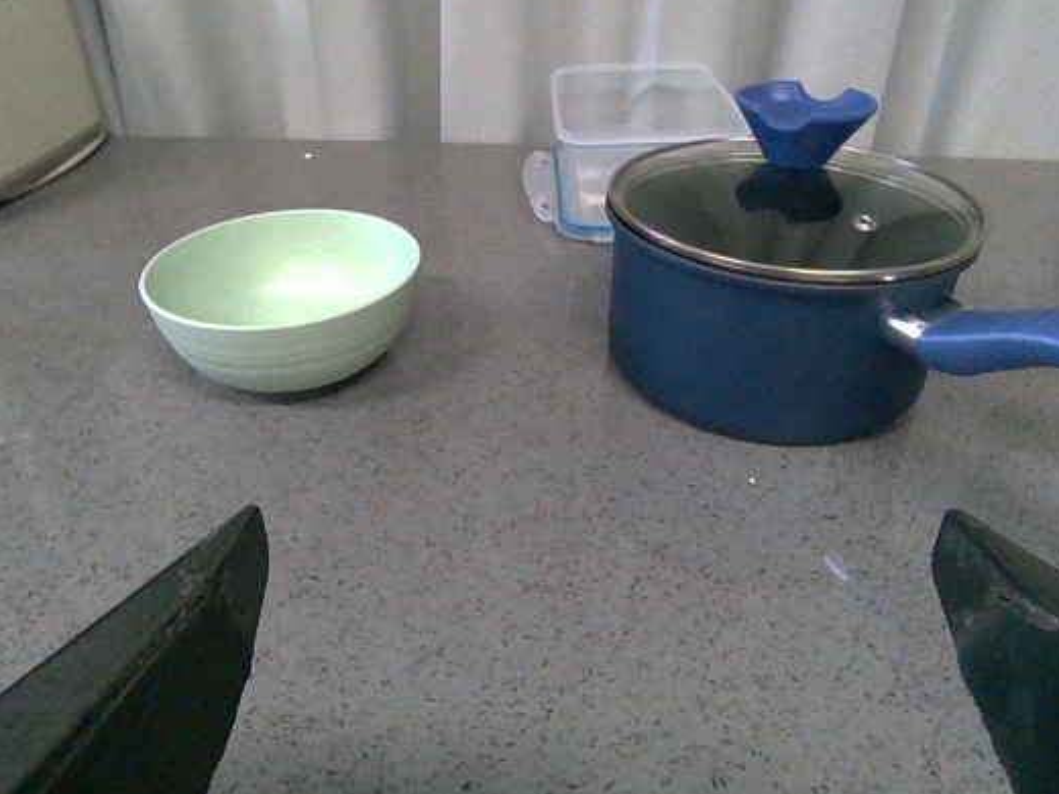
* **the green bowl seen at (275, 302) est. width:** 0.121 m
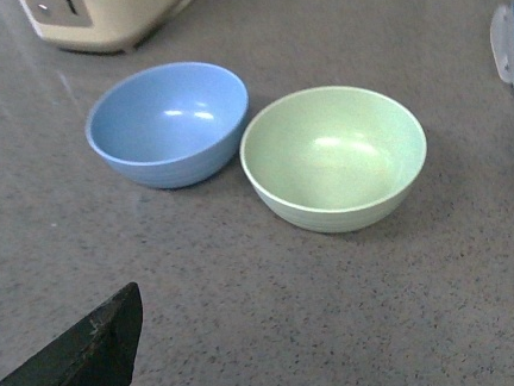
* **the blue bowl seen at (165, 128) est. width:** 0.129 m
